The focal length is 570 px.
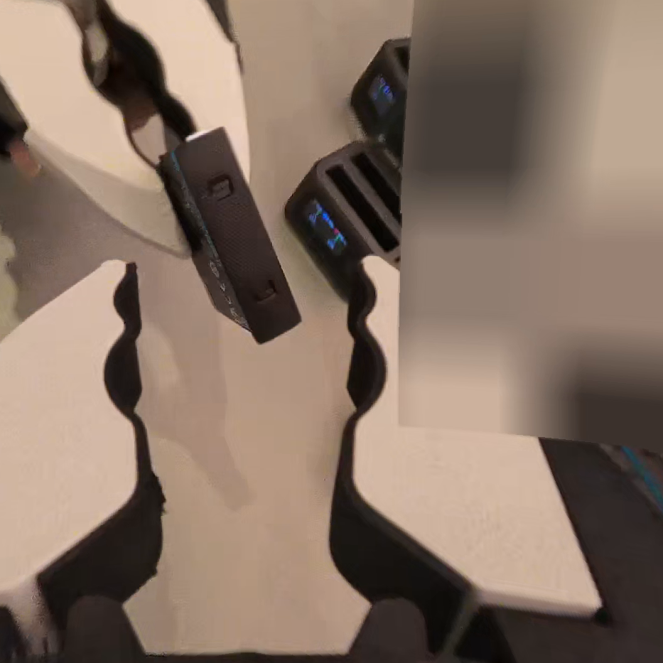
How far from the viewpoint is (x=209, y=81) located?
15.9cm

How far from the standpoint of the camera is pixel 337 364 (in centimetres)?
33.5

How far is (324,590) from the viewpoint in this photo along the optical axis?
0.295m

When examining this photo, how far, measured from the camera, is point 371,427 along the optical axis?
8.5cm

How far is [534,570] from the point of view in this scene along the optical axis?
7.0cm

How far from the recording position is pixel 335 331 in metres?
0.340

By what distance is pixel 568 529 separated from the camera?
0.246ft

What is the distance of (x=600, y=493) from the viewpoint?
80mm
